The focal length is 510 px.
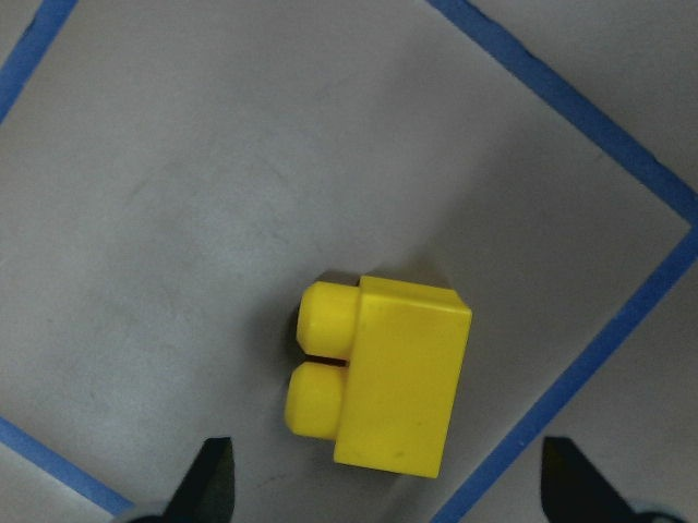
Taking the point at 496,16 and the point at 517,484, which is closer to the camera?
the point at 496,16

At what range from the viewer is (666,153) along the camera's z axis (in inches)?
7.40

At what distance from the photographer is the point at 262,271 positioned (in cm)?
19.6

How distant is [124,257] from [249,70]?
85 millimetres

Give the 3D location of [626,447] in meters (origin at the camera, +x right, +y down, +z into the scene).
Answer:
(0.114, 0.076, 0.209)

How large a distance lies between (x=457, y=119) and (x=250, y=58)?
7.8cm

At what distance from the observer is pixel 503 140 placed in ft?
0.613

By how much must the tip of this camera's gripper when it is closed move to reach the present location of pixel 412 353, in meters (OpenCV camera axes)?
(0.008, -0.027, 0.010)

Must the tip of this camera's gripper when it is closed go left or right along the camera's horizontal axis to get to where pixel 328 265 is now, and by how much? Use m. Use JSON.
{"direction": "left", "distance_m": 0.021}

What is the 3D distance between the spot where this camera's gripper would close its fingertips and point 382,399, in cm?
1.7

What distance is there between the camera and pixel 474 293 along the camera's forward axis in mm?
197

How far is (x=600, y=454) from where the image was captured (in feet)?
0.688

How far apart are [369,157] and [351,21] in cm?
4.8

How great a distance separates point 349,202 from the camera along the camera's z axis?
0.191 meters

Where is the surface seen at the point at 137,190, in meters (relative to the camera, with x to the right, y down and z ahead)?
(-0.080, -0.028, 0.190)

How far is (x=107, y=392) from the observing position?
0.670ft

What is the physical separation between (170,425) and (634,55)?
0.227 m

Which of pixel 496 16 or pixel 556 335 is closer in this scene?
pixel 496 16

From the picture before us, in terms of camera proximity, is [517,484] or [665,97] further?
[517,484]

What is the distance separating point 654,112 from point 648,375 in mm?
103

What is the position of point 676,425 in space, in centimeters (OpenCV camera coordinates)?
(13.4, 6.7, 20.8)

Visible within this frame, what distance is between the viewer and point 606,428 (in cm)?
20.8

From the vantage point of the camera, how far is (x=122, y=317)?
7.83 inches

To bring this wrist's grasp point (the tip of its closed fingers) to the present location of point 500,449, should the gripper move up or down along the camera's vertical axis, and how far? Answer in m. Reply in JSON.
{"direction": "down", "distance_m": 0.020}
